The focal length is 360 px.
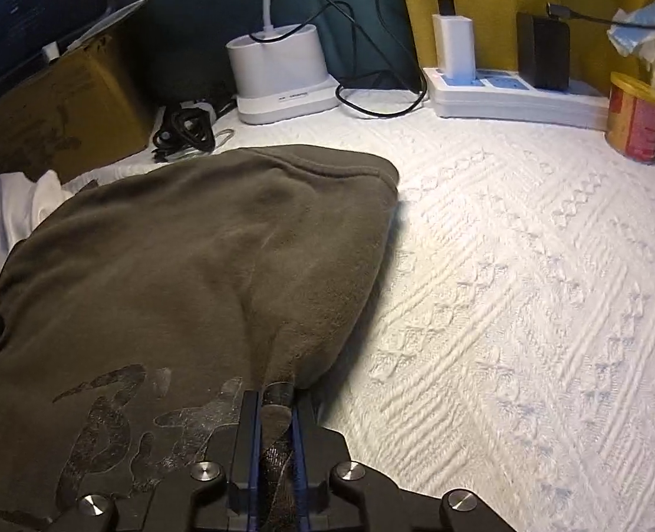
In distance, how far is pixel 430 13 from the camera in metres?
0.262

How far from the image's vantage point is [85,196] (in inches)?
8.00

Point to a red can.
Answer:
[635, 117]

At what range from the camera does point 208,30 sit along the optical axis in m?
0.315

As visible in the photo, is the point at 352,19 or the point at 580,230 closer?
the point at 580,230

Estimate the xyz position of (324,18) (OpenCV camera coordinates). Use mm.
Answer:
(7, -248, 302)

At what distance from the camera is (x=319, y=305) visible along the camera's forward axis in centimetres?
13.0

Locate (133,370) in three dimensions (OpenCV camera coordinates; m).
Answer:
(-0.076, 0.041, 0.124)

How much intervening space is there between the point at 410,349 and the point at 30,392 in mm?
170

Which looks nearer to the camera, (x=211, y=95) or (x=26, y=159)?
(x=26, y=159)

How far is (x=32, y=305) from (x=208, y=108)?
0.801 feet

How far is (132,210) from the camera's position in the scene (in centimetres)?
19.7

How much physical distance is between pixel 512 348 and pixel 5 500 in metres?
0.216

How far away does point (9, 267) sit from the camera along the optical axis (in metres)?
0.162

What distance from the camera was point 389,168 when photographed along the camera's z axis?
0.196m

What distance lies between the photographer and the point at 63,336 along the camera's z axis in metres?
0.139

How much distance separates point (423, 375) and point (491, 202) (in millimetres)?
116

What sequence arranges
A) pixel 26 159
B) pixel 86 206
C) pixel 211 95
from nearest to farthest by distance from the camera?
pixel 86 206 < pixel 26 159 < pixel 211 95

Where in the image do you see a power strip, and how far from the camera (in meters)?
[507,95], 0.250 meters
